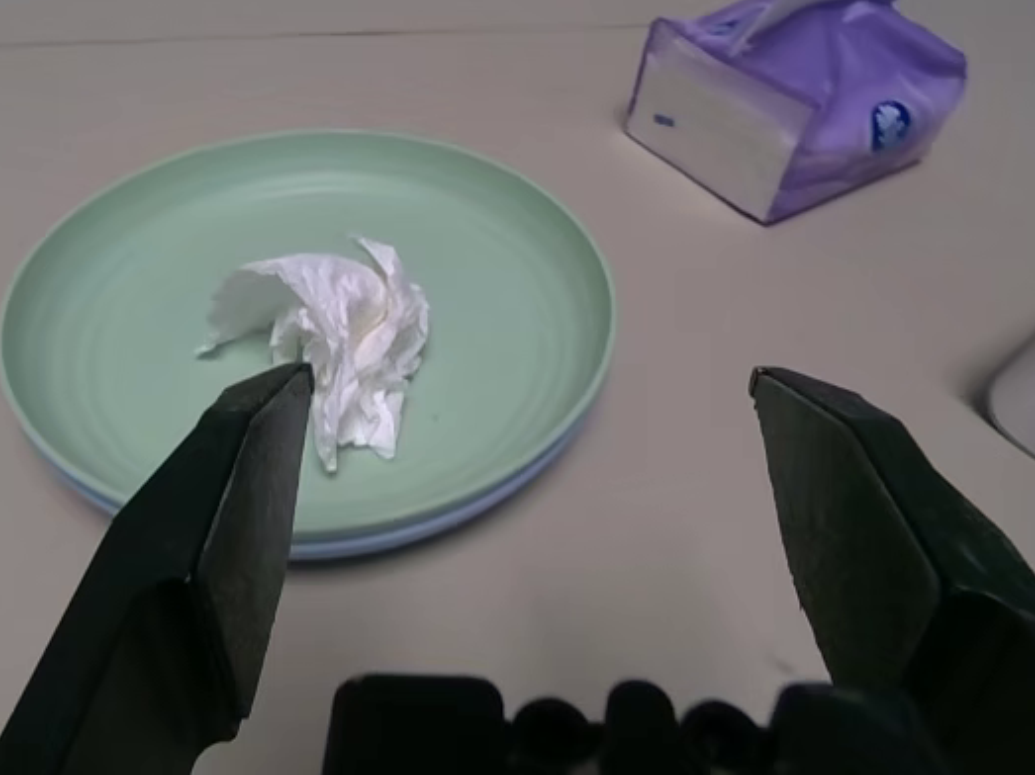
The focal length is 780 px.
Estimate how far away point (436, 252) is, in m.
0.283
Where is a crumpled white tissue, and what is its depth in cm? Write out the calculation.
Pixel: (333, 333)
Endpoints: (250, 261), (407, 402)
Size in pixels = √((407 - 250)² + (402 - 261)²) = 211 px
Real size ≈ 5.9 cm
Distance = focal length · real size / size in pixels = 780 · 5.9 / 211 = 21.8 cm
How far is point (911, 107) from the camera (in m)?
0.331
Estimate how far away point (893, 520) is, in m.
0.082
